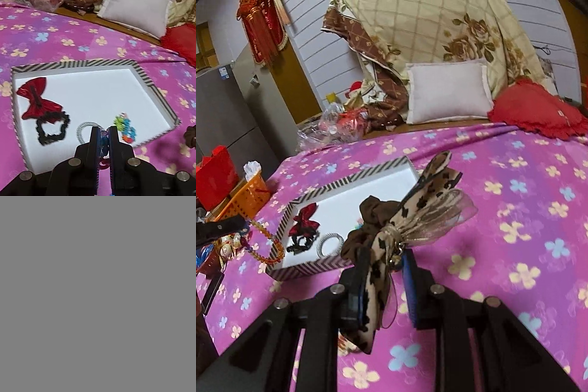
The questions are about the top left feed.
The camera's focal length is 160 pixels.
[INFO] the spot at 90,37 vs the spot at 90,91 closest: the spot at 90,91
[INFO] estimated depth of the striped white-lined tray at 159,95: 15.0 inches
[INFO] far object the spot at 1,27 vs the spot at 41,148: the spot at 1,27
[INFO] the spot at 180,94 distance to camera: 18.4 inches
[INFO] lens-to-spot at 192,24 distance: 32.6 inches
[INFO] spatial distance the spot at 90,91 to the striped white-lined tray at 159,95: 6.8 inches
